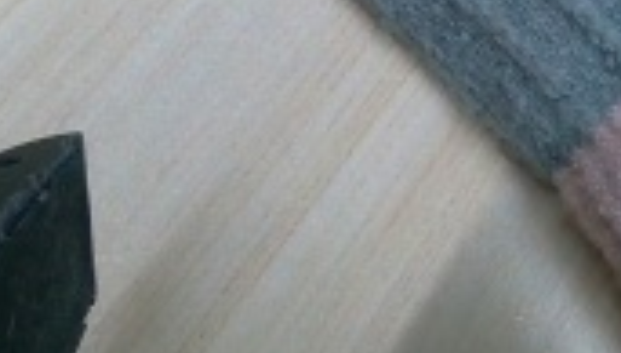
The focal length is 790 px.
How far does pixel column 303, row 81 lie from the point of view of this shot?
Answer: ~13.4 cm
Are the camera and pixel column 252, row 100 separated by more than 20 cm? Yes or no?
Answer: No
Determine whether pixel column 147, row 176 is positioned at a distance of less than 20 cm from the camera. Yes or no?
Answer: Yes
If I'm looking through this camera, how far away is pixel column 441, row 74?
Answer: ~13.5 cm
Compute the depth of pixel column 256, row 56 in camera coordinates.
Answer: ~13.5 cm
